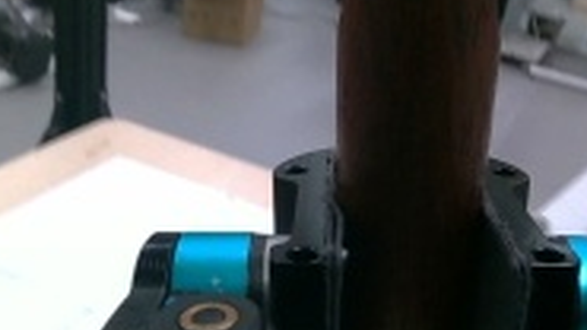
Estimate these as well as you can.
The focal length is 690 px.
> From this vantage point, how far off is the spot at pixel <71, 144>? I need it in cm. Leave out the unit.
69
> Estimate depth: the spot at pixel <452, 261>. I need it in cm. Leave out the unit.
9
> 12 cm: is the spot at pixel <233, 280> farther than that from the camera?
no
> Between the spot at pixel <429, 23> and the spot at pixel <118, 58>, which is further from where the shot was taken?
spot at pixel <118, 58>
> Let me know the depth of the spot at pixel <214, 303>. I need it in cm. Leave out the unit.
8
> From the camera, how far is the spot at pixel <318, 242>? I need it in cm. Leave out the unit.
8
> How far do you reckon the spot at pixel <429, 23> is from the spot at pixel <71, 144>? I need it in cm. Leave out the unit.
66
